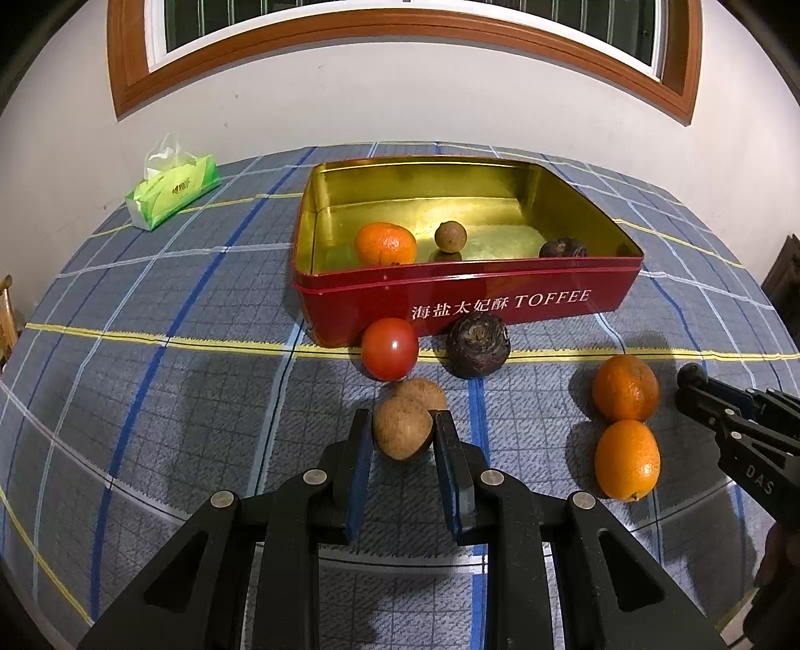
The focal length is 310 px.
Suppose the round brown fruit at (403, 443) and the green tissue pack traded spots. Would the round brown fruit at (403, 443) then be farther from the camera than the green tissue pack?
yes

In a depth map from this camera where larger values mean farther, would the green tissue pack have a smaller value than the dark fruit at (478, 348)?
no

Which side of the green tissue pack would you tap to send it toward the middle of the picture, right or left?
left

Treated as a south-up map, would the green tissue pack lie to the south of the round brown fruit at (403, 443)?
yes

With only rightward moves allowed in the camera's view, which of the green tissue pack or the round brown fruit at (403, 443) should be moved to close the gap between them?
the green tissue pack

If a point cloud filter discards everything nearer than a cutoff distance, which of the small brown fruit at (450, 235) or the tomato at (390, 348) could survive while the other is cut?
the small brown fruit

